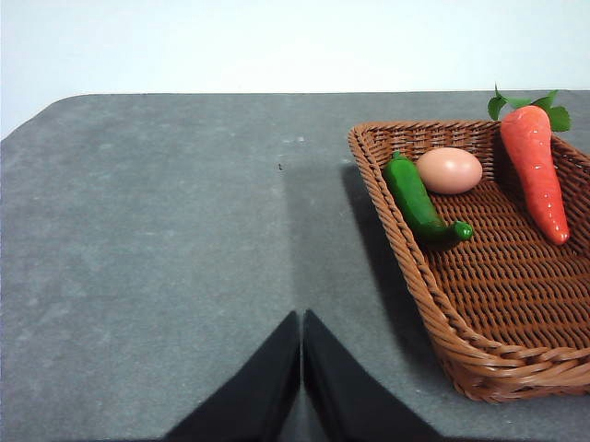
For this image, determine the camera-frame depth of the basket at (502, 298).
The depth is 28.7 cm.
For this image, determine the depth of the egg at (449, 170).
The depth is 38.0 cm.
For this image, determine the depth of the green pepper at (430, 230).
The depth is 30.5 cm.
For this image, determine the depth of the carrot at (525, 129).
The depth is 37.5 cm.
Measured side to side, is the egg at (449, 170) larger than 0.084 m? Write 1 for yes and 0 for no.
0
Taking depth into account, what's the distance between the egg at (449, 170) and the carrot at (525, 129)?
My estimate is 7.5 cm.
